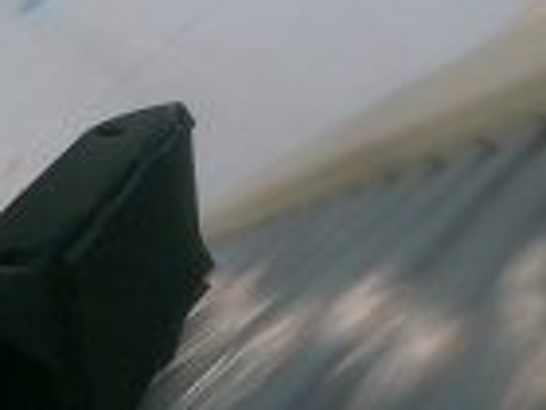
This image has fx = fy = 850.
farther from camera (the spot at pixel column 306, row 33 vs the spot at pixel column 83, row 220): spot at pixel column 306, row 33
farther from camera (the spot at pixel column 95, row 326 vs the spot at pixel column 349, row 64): spot at pixel column 349, row 64
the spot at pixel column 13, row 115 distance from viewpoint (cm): 24
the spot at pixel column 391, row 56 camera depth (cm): 24
